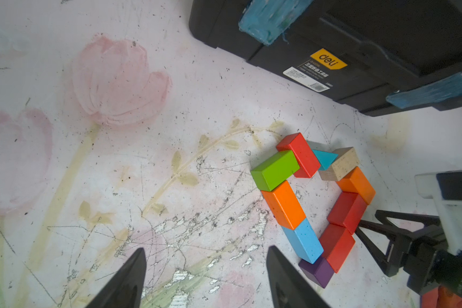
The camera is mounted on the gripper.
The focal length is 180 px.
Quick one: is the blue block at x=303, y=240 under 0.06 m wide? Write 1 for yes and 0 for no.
1
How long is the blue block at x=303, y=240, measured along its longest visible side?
Approx. 0.055 m
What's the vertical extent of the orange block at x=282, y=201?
Approx. 0.030 m
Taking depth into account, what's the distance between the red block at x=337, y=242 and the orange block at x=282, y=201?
Approx. 0.119 m
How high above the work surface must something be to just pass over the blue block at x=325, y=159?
Approx. 0.030 m
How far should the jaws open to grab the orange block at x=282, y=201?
Approx. 0.038 m
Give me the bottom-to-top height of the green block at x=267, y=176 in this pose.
Approx. 0.029 m
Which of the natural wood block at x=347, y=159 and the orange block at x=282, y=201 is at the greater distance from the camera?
The natural wood block
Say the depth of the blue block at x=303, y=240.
Approx. 0.254 m
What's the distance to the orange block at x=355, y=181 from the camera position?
Approx. 0.295 m
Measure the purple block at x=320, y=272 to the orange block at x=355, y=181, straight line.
Approx. 0.147 m
